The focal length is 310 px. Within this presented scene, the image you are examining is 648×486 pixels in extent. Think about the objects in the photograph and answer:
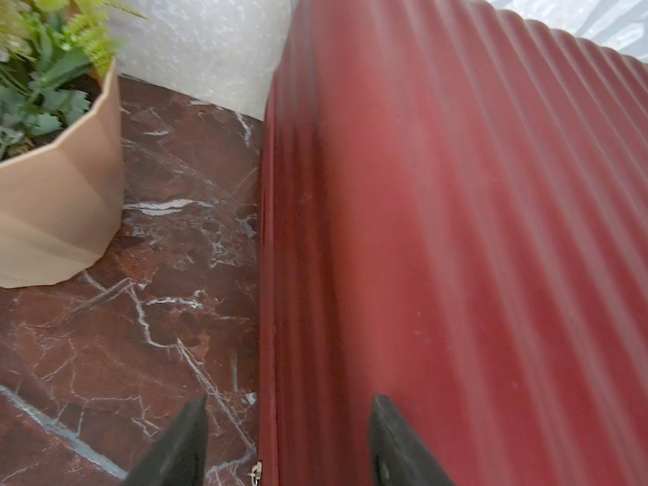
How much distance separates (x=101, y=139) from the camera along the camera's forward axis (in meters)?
0.19

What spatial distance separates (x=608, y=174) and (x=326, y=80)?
0.15m

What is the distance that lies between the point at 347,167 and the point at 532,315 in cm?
8.5

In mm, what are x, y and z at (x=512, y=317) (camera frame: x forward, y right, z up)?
(122, 67, -25)

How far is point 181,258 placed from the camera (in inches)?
13.30

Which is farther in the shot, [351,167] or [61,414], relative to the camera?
[61,414]

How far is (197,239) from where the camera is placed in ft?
1.16

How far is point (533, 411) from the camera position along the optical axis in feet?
0.36

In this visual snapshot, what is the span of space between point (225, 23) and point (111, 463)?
18.17 inches

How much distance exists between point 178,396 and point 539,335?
11.28 inches

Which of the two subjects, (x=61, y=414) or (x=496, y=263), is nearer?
(x=496, y=263)

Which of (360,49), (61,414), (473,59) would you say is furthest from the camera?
(61,414)

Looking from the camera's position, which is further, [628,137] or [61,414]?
[61,414]

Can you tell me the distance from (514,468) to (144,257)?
33.9 centimetres

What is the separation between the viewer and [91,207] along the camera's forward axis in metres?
0.23

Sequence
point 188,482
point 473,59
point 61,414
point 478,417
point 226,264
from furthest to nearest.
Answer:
point 226,264
point 61,414
point 473,59
point 478,417
point 188,482

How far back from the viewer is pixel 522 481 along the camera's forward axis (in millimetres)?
100

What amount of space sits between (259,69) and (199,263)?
27.3 cm

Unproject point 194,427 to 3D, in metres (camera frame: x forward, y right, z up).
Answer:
(0.081, -0.035, -0.046)

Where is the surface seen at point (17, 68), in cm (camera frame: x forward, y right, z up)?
(18.1, -20.2, 10.8)

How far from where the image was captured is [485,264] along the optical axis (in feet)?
0.42

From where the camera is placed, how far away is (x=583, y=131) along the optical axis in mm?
189

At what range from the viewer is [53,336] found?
0.26m
